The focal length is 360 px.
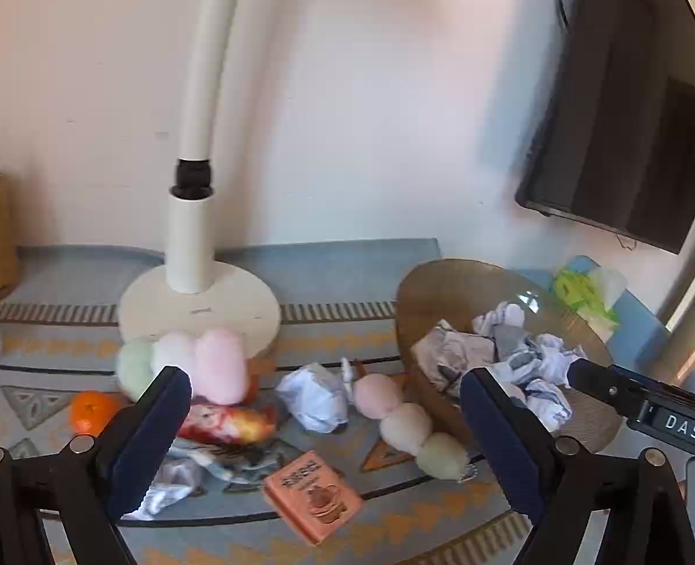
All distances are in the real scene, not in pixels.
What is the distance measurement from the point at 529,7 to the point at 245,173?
439 mm

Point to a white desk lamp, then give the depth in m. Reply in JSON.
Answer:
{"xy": [199, 302], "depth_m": 0.321}

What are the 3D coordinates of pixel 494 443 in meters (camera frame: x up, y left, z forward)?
(-0.045, -0.041, 0.086)

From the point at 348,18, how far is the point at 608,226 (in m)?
0.515

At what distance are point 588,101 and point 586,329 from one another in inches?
10.92

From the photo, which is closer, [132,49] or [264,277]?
[132,49]

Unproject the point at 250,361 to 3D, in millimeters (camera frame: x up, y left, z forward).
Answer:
(-67, 80, 284)

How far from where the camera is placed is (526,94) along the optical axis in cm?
40.6

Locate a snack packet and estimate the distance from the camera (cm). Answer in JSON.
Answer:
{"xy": [227, 423], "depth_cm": 20.1}

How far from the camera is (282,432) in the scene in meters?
0.253

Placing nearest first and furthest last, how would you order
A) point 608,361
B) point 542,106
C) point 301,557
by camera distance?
point 301,557 → point 608,361 → point 542,106

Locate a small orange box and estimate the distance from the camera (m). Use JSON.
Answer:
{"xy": [315, 494], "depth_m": 0.200}

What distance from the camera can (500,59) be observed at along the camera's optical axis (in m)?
0.362

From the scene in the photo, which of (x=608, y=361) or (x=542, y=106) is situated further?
(x=542, y=106)

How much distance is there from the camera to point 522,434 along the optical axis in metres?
0.076

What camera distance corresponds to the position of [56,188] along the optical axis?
0.920ft

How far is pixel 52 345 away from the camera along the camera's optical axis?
23.6 cm

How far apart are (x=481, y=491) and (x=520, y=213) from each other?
17.58 inches

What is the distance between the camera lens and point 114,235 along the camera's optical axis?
34.1cm

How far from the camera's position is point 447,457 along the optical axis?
232 millimetres
